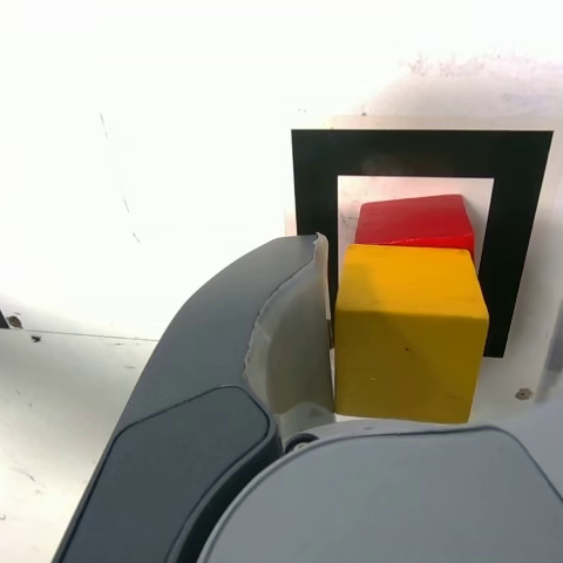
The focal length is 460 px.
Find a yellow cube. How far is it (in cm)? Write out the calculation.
Position in the image: (411, 331)
Opposite edges: (335, 328), (486, 338)
Size in the image = √((486 - 335)² + (338 - 328)²) = 151 px
True size ≈ 4.0 cm
Depth = focal length · true size / size in the image = 460 · 4.0 / 151 = 12.2 cm
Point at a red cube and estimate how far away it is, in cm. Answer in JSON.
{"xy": [415, 222], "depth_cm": 16.6}
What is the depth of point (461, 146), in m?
0.174
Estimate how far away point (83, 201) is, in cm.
21.0
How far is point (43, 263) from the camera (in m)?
0.231
